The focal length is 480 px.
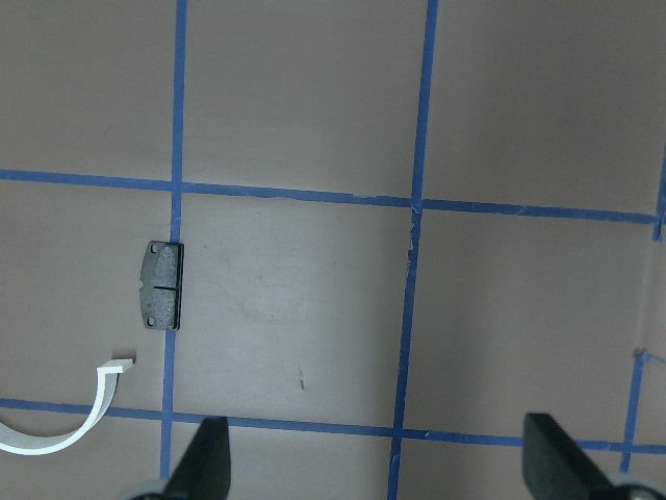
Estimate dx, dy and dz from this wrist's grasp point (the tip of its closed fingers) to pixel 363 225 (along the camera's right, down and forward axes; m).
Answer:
(0.016, -0.084, 0.325)

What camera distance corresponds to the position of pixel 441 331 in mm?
495

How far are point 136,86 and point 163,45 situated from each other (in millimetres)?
48

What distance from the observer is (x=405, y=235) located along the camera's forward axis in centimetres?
48.6

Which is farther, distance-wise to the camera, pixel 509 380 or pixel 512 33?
pixel 509 380

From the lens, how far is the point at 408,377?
500 mm

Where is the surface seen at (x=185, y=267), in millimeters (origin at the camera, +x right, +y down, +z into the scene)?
(-153, 15, 491)

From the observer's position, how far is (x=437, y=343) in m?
0.496

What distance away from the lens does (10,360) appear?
503 millimetres

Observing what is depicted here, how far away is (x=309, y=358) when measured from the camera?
0.499m

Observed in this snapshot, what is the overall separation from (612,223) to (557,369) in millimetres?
158

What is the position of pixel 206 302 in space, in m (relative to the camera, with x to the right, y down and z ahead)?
(-0.132, 0.052, 0.495)

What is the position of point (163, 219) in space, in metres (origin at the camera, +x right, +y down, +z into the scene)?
(-0.173, -0.033, 0.487)

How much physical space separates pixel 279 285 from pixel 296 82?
202 mm

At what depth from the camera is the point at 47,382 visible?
19.88 inches

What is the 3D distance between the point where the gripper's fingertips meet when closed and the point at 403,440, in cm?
37.9

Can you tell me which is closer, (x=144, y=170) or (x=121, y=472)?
(x=144, y=170)

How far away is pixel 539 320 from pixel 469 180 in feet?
0.525

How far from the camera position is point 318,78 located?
0.471 meters

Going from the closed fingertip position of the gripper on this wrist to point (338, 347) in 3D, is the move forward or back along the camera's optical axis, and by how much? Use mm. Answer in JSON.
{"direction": "forward", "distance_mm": 338}

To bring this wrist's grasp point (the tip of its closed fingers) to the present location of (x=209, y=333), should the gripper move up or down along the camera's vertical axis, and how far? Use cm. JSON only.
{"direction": "down", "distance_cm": 2.7}

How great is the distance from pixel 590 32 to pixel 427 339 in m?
0.339

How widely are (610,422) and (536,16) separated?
41.8cm

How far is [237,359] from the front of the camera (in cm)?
50.0

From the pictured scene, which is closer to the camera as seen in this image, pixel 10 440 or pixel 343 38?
pixel 343 38
